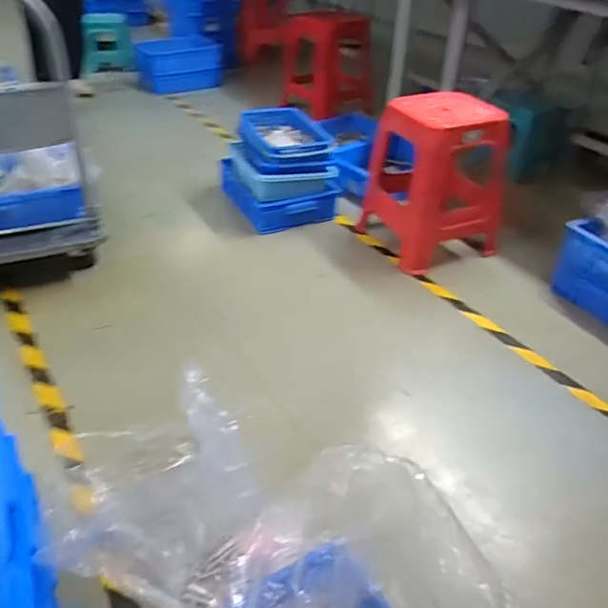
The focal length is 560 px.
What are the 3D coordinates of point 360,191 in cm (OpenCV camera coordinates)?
(17.8, -35.5, 176.3)

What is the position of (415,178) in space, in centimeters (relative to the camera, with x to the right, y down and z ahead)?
(30.7, -34.3, 153.4)

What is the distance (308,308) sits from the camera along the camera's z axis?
155.9cm

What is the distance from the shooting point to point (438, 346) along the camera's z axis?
5.060 feet

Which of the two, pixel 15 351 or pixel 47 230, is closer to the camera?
pixel 15 351

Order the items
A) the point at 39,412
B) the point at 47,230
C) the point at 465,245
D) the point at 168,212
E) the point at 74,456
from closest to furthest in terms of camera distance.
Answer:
the point at 74,456
the point at 39,412
the point at 47,230
the point at 465,245
the point at 168,212

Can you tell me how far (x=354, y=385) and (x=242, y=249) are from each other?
1.957 feet

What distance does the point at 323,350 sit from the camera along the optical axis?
5.007 feet

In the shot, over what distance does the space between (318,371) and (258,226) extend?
529mm

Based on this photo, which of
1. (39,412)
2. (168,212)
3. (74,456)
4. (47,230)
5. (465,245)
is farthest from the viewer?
(168,212)

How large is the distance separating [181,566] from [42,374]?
60.4 cm

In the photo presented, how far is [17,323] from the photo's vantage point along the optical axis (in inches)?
55.35

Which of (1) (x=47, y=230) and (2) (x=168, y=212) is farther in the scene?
(2) (x=168, y=212)

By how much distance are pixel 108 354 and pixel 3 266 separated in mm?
469

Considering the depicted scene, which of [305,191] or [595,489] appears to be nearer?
[595,489]

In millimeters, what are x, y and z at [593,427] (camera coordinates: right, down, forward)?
(633, 270, 1226)

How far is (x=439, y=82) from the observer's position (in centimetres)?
195.8

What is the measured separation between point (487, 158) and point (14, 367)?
1331mm

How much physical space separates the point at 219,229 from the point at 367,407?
0.830 meters

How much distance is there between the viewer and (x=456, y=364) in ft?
4.976

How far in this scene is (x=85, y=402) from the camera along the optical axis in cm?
120.4

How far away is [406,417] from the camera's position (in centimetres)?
134.9

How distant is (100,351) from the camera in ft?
4.300
